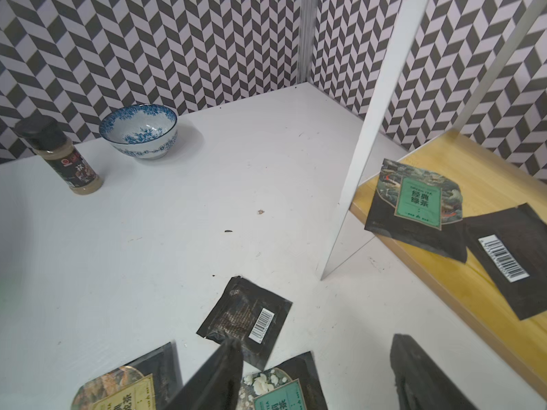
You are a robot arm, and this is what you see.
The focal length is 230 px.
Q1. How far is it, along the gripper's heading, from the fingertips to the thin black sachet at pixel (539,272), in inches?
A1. 2.9 inches.

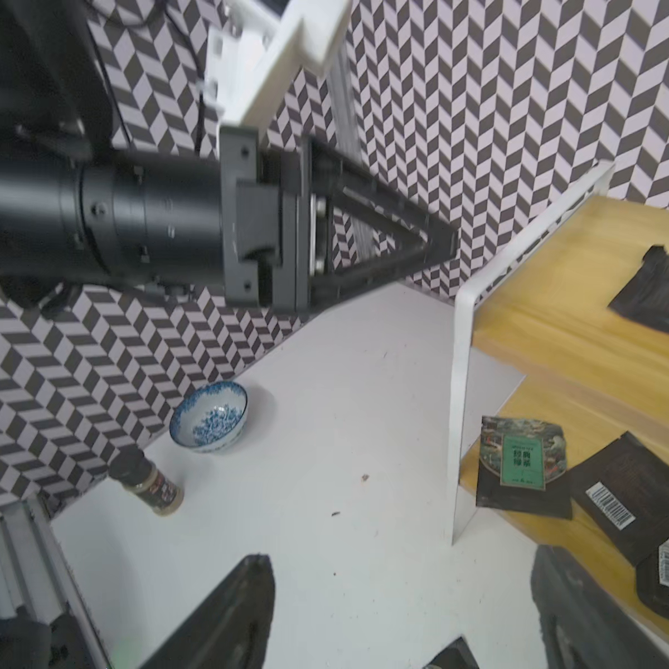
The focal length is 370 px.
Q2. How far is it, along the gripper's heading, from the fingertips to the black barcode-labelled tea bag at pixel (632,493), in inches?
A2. 6.3 inches.

